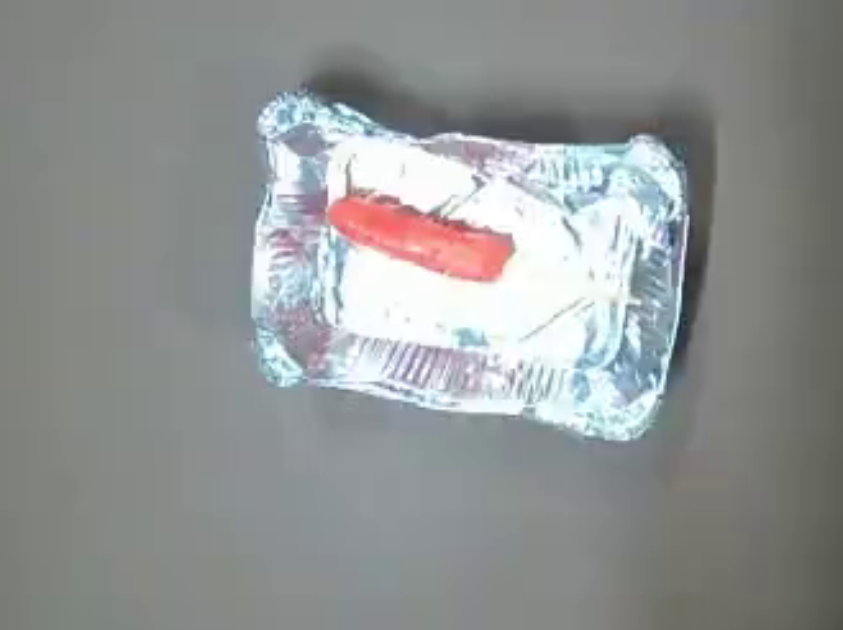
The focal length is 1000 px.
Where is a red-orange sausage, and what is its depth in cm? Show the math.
Pixel: (465, 252)
Opposite edges: (328, 211), (505, 264)
Span in the image = sqrt((505 - 328)^2 + (264 - 211)^2) = 185 px
True span ≈ 10.0 cm
Depth = focal length * true span / span in the image = 1000 * 10.0 / 185 = 54.1 cm
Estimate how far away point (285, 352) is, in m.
0.529
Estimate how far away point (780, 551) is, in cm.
58.6
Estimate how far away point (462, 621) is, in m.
0.616
